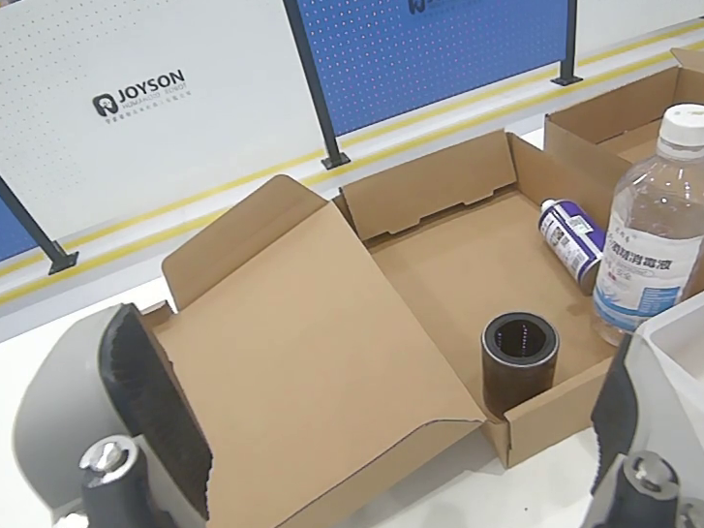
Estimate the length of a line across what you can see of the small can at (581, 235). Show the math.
Actual size ≈ 4.3 cm
Edge pixels: (556, 255), (596, 225)
Apparent size = sqrt((596 - 556)^2 + (255 - 225)^2) = 50 px
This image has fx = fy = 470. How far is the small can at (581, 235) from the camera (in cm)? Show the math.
Depth = focal length * actual size / apparent size = 470 * 4.3 / 50 = 40.4 cm
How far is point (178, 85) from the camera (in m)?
2.061
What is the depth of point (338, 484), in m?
0.250
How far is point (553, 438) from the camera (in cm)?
31.8
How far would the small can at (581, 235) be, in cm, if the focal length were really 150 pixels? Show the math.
Depth = focal length * actual size / apparent size = 150 * 4.3 / 50 = 12.9 cm
